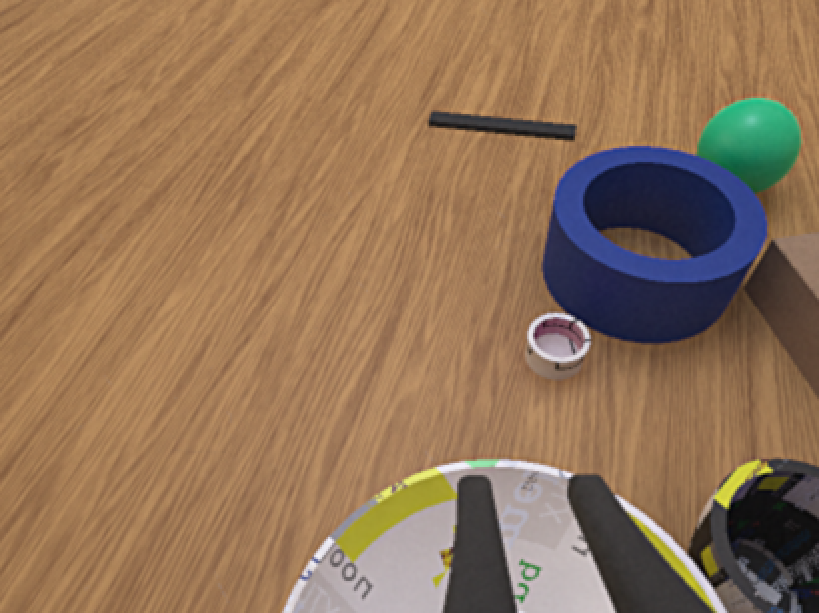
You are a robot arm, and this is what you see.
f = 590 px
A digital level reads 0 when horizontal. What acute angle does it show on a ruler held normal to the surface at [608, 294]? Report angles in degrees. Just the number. 0
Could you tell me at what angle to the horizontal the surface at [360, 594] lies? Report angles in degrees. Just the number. 52
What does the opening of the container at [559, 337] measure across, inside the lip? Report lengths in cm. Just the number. 2.6
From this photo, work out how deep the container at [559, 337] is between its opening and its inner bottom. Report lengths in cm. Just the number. 1.3
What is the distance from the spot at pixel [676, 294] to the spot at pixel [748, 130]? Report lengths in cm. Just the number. 13.3
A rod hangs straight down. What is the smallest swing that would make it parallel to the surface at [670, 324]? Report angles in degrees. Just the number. 0
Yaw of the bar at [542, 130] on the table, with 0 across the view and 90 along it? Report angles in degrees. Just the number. 13
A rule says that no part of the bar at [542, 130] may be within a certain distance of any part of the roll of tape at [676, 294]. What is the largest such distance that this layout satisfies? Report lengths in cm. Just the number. 7.7
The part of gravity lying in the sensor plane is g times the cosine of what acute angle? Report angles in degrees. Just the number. 49
